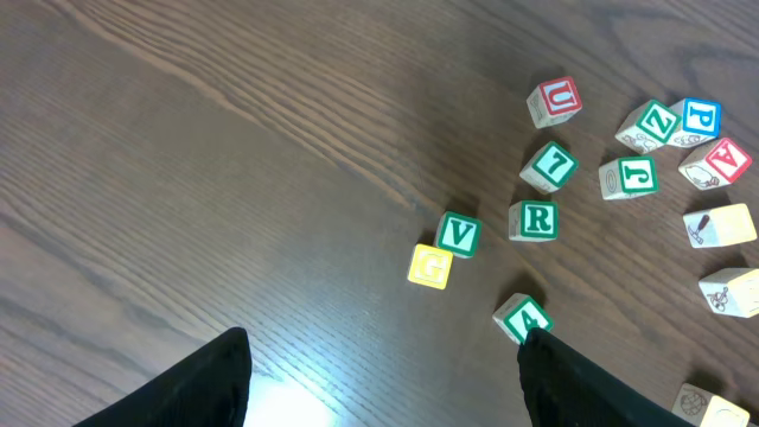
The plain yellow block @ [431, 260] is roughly 30mm across.
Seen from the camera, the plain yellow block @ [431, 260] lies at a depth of 304mm.
